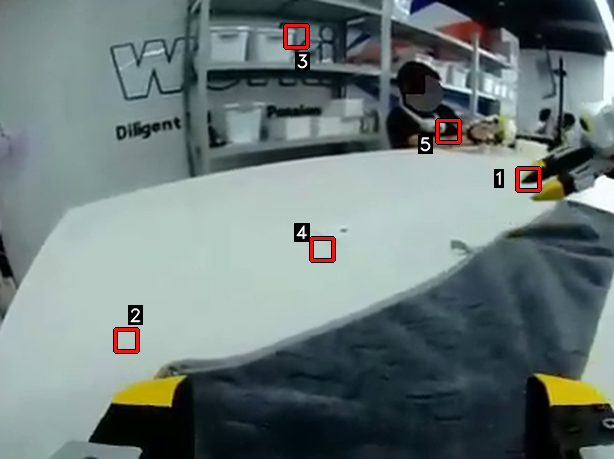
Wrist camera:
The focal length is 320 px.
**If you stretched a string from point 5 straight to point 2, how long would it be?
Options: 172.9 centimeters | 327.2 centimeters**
172.9 centimeters

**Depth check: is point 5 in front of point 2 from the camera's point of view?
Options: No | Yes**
No

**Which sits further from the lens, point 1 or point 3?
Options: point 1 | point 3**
point 3

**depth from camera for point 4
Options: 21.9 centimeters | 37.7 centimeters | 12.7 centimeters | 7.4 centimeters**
37.7 centimeters

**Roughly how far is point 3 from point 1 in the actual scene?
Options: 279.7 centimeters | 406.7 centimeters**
279.7 centimeters

